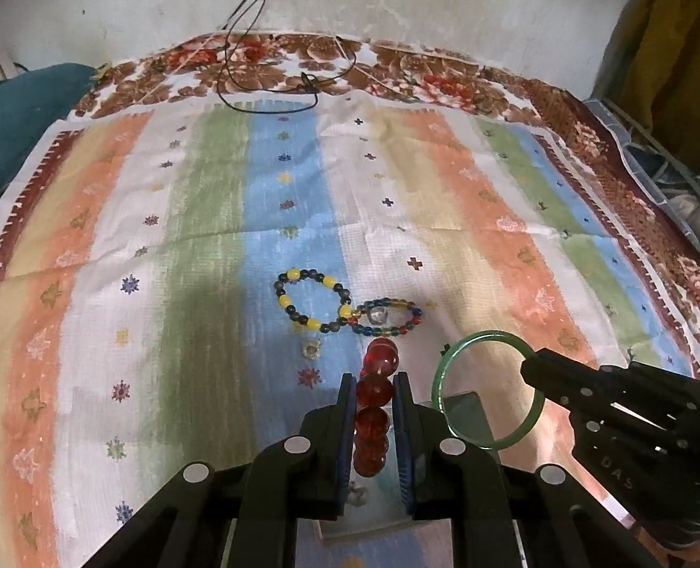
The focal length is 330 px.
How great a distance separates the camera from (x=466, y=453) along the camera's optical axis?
67 mm

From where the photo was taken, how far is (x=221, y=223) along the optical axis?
1.247 ft

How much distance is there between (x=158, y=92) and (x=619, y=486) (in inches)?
35.24

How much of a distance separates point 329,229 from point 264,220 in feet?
0.272

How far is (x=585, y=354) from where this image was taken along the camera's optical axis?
347mm

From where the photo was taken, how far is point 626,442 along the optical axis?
86 millimetres

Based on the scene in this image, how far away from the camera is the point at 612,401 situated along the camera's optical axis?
12.2 cm

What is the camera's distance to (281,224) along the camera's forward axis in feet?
1.284

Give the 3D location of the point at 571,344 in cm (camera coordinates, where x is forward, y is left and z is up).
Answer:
(35.4, -29.0, -7.7)

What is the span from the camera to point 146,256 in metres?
0.331

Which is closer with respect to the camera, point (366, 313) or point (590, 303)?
point (366, 313)

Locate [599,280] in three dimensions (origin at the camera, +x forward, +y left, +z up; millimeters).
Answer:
(443, -425, 13)

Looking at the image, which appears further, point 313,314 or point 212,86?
point 212,86

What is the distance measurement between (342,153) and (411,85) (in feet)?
1.310

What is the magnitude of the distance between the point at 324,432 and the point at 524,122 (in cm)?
98.9

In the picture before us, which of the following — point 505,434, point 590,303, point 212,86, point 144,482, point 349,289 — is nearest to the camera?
point 144,482

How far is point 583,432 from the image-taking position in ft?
0.342

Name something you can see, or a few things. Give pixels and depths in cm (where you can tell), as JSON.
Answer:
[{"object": "teal cushion", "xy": [0, 134]}, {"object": "yellow-and-grey bead bracelet", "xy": [312, 300]}, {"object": "small ring", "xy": [311, 350]}, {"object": "black cord", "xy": [309, 84]}, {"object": "striped cloth", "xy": [155, 273], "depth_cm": 31.9}, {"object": "multicoloured bead bracelet", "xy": [387, 318]}]
